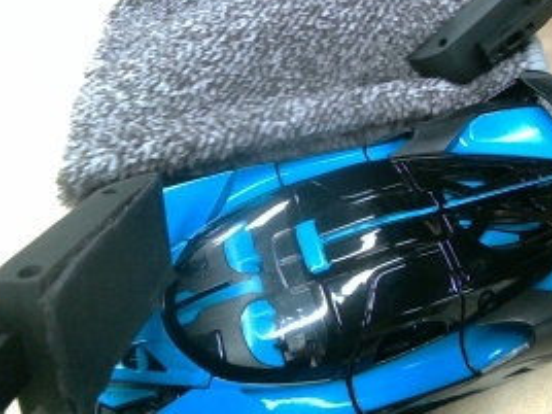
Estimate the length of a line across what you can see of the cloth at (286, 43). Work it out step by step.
Physical size ≈ 11.4 cm
Opposite edges: (78, 90), (466, 3)
Size in pixels = √((466 - 78)² + (90 - 3)²) = 398 px
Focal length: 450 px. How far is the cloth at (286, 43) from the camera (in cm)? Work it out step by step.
Depth = focal length · physical size / size in pixels = 450 · 11.4 / 398 = 12.9 cm
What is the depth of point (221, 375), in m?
0.09
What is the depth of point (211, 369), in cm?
8.6
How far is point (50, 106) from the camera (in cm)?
15.5
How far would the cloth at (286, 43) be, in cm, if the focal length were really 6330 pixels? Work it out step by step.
Depth = focal length · physical size / size in pixels = 6330 · 11.4 / 398 = 181.3 cm
